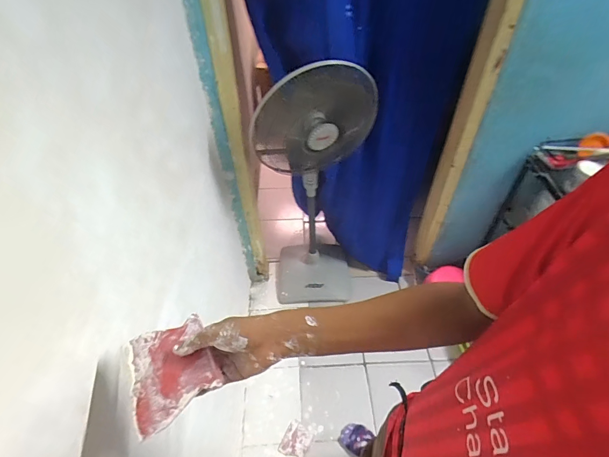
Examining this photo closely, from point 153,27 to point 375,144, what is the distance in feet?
2.89

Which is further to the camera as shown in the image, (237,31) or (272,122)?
(237,31)

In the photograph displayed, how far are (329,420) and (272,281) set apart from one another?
742 mm

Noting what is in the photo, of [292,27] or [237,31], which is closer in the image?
[292,27]

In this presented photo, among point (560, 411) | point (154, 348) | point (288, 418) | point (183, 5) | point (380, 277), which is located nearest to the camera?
point (560, 411)

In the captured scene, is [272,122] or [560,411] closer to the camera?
[560,411]

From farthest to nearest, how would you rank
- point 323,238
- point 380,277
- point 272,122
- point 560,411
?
point 323,238 > point 380,277 > point 272,122 > point 560,411

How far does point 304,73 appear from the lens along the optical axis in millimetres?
992

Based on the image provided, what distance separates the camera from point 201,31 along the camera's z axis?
100.8cm

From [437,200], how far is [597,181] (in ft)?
5.11

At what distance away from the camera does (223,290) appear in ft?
5.81

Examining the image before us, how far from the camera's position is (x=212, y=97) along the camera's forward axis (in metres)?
1.16

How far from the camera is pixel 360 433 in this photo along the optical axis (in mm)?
1416

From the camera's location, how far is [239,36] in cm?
227.4

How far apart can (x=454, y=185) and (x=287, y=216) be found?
49.44 inches

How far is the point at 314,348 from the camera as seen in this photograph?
427mm

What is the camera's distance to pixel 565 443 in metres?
0.22

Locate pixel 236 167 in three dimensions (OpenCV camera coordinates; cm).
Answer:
(-27.1, -24.5, 143.8)

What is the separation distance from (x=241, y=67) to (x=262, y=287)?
4.801 feet

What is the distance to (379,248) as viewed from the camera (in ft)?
6.38

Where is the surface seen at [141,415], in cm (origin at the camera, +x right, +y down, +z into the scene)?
(-18.4, 21.2, 40.4)

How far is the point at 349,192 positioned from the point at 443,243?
1.668 feet

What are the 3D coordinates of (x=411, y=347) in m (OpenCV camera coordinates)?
(0.132, 0.146, 0.441)
